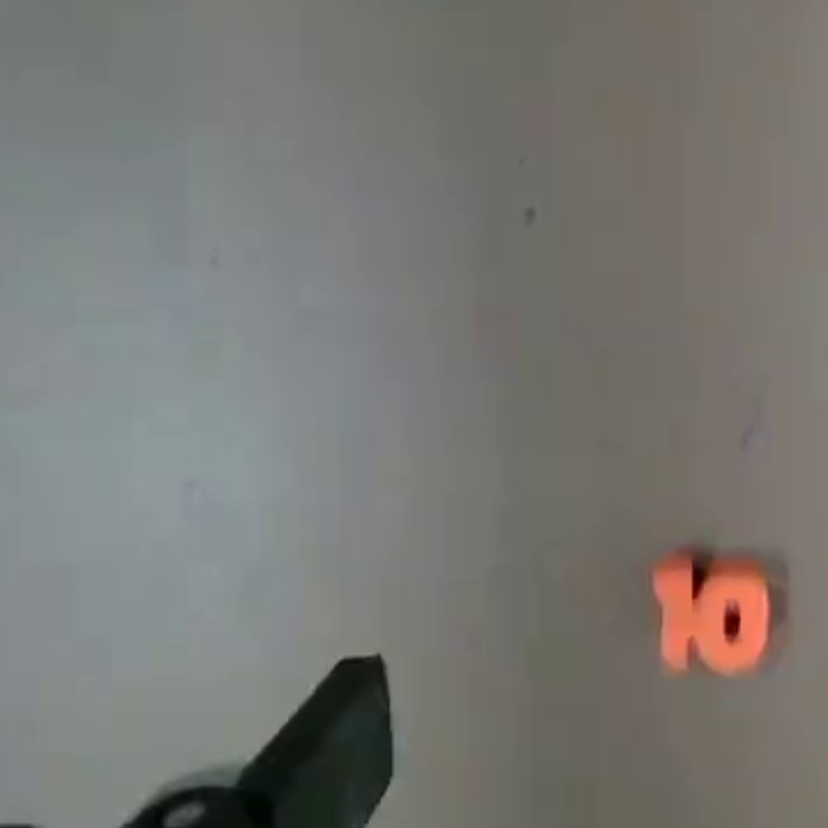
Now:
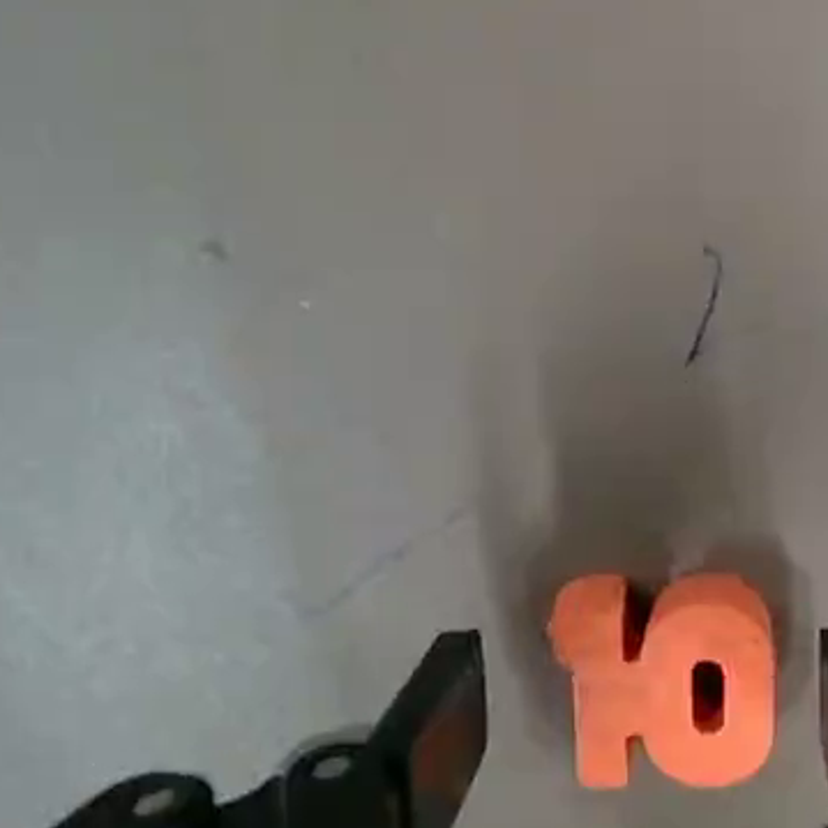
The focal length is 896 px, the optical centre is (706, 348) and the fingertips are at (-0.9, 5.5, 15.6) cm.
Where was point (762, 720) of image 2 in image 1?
[759, 637]
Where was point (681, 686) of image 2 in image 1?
[720, 617]
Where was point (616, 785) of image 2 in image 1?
[682, 661]
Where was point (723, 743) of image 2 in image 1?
[738, 646]
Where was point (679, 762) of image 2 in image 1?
[714, 654]
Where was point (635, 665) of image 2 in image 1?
[697, 605]
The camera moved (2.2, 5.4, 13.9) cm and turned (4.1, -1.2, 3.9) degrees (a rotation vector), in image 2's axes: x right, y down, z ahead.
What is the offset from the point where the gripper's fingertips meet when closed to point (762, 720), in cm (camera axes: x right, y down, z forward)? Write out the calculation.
Match in image 1: (759, 637)
Lens distortion: small
With the camera's turn undone = (759, 637) rotated by (-4.1, 1.2, -3.9) degrees = (802, 705)
Parallax in x = 802 - 762 = 40 px
Pixels from centre = 802 - 706 = 96 px
Depth = (focal length · move right - pixels from centre · move ahead) / parallax = (896 · 2.2 - 96 · 13.9) / 40 = (1971.2 - 1334.4) / 40 = 636.8 / 40 = 15.9 cm
Right of the camera = (x - centre x) · depth / focal length = (762 - 706) · 15.9 / 896 = 1.0 cm
Down from the camera = (y - centre y) · depth / focal length = (720 - 348) · 15.9 / 896 = 6.6 cm
From the fingertips = (right, down, depth) - fingertips = (1.0, 6.6, 15.9) - (-0.9, 5.5, 15.6) = (1.9, 1.1, 0.3) cm
Between the fingers? maybe
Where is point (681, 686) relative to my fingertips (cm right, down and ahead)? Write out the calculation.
Match in image 1: (720, 617)
Lens distortion: small
With the camera's turn undone = (720, 617) rotated by (-4.1, 1.2, -3.9) degrees = (760, 686)
Parallax in x = 760 - 681 = 79 px
Pixels from centre = 760 - 706 = 54 px
Depth = (focal length · move right - pixels from centre · move ahead) / parallax = (896 · 2.2 - 54 · 13.9) / 79 = (1971.2 - 750.6) / 79 = 1220.6 / 79 = 15.5 cm
Right of the camera = (x - centre x) · depth / focal length = (681 - 706) · 15.5 / 896 = -0.4 cm
Down from the camera = (y - centre y) · depth / focal length = (686 - 348) · 15.5 / 896 = 5.8 cm
From the fingertips = (right, down, depth) - fingertips = (-0.4, 5.8, 15.5) - (-0.9, 5.5, 15.6) = (0.5, 0.3, -0.1) cm
Between the fingers? yes
